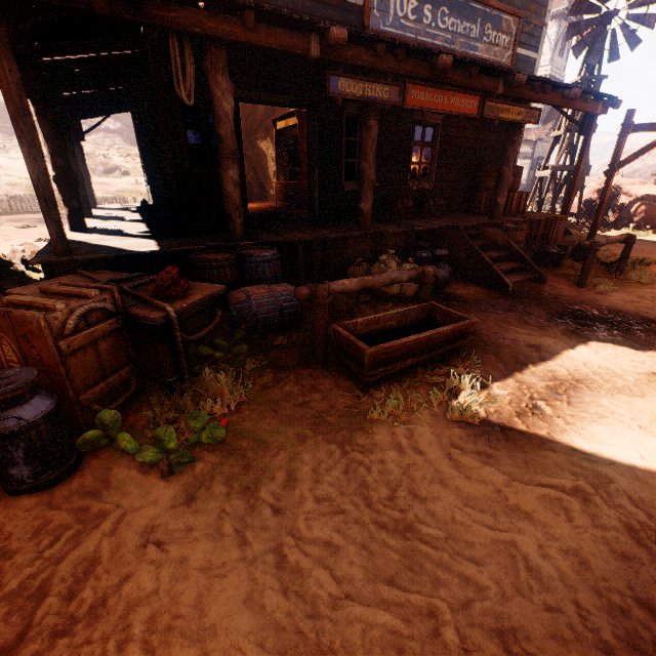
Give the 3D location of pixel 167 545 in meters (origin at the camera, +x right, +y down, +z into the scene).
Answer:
(-0.92, 1.25, 1.88)

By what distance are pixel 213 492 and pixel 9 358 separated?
6.12ft

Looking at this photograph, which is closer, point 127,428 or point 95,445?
point 95,445

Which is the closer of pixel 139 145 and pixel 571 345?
pixel 571 345

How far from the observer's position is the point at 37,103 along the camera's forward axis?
505 cm

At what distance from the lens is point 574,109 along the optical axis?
770cm

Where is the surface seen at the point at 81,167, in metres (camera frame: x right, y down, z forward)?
(-7.09, -4.62, 9.44)

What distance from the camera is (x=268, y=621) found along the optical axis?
1576 millimetres

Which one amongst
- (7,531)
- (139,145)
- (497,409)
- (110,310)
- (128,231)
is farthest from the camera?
(139,145)

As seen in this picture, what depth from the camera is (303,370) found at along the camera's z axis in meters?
3.59

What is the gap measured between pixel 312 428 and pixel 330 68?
7.13 metres

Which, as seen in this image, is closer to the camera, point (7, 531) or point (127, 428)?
point (7, 531)

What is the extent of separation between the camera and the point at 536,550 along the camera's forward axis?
187 centimetres

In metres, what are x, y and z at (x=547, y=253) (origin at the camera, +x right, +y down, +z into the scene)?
(5.21, -1.76, 7.77)

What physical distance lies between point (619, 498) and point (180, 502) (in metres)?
2.91

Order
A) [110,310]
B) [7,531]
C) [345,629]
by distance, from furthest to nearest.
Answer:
[110,310]
[7,531]
[345,629]

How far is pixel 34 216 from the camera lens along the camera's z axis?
17125 millimetres

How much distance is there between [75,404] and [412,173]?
9.16 meters

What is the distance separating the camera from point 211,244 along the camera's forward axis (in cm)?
476

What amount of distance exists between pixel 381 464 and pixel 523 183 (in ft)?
113

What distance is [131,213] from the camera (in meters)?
8.69

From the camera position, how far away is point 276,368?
144 inches

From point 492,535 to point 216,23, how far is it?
5616 millimetres
